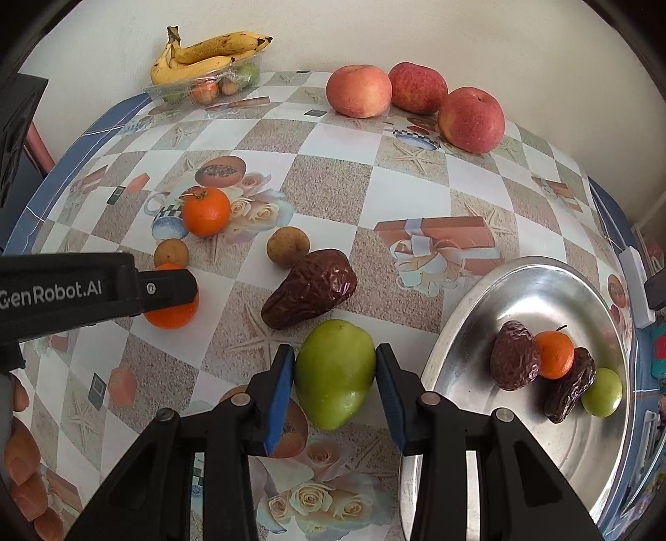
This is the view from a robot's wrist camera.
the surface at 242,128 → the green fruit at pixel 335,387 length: 26.2 cm.
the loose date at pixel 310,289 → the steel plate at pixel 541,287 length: 16.1 cm.
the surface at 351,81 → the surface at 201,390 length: 29.0 cm.
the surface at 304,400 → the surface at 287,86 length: 38.8 cm.
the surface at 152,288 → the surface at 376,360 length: 10.7 cm.
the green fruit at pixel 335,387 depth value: 10.4 cm.
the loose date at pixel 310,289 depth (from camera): 12.6 cm.
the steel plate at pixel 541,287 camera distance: 13.8 cm.
